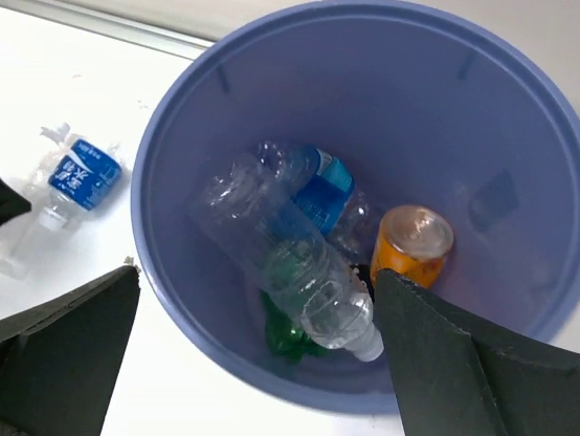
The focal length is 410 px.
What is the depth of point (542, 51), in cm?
43.3
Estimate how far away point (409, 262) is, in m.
0.34
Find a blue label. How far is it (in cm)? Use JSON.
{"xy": [86, 174], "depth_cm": 49.6}
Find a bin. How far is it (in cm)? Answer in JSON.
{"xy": [442, 118], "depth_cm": 30.1}
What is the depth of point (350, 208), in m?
0.39
